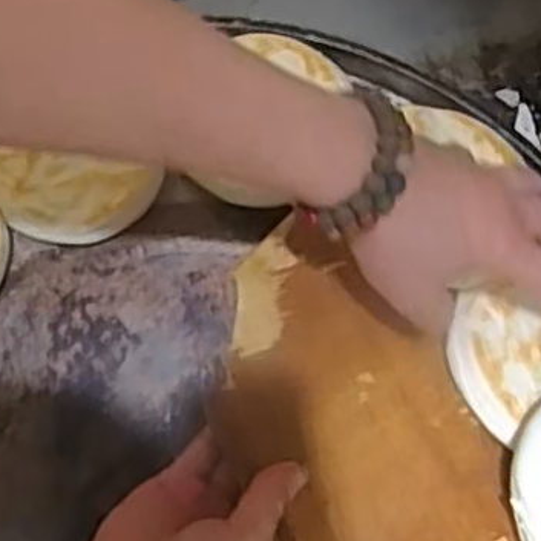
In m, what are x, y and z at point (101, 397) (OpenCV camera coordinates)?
(-0.096, 0.072, 0.528)

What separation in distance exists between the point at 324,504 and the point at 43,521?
5.92 inches

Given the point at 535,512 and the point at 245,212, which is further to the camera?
the point at 245,212

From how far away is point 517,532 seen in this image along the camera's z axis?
0.48 metres

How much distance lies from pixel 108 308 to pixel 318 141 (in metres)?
0.21

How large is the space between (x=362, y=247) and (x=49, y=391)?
0.21 meters

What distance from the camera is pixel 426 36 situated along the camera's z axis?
0.66m

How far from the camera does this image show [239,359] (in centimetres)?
49.3

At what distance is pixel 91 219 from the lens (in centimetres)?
52.9

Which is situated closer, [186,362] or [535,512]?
[535,512]

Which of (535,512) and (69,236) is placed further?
(69,236)

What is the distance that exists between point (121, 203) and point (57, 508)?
0.17m

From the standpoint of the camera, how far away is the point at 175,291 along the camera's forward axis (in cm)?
55.0

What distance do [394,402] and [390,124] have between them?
17.3 cm

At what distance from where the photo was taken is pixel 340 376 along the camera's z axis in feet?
1.65

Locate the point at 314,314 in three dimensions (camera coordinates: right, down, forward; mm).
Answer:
(23, 23, 513)

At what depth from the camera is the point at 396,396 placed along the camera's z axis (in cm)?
51.1

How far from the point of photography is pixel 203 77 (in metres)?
0.34

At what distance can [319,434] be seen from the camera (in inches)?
19.36

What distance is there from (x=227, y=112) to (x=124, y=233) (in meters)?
0.22

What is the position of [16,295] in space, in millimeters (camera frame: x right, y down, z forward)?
(-150, 15, 536)
